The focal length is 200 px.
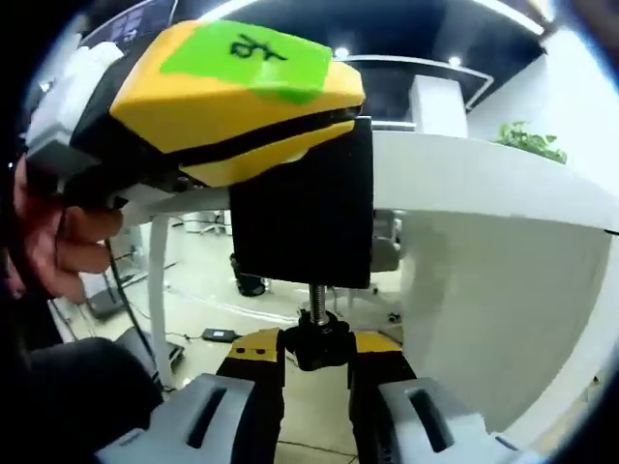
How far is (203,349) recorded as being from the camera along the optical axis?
773 mm

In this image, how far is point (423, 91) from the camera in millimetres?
2196

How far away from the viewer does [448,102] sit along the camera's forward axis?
7.001ft

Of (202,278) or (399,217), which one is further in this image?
(202,278)

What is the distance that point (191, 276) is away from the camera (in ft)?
5.263

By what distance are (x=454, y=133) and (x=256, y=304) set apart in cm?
316.7

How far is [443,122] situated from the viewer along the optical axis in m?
2.220

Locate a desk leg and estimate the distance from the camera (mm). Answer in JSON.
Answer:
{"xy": [161, 290], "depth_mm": 470}

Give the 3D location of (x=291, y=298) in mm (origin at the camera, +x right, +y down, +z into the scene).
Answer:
(-196, 461, 1372)

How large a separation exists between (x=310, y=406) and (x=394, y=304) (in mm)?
868

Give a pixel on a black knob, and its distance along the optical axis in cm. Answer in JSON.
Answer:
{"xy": [317, 338], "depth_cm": 9.2}

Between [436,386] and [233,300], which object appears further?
[233,300]

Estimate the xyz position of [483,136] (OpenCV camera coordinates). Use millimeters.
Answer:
(2967, -1739, 2506)

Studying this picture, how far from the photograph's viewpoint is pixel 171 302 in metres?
1.159

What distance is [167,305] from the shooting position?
110.2cm

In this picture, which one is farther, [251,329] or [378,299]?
[378,299]

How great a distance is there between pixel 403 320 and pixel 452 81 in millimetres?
3460

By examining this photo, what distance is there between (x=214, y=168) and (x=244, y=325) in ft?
3.964

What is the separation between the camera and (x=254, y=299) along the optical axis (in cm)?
134.8
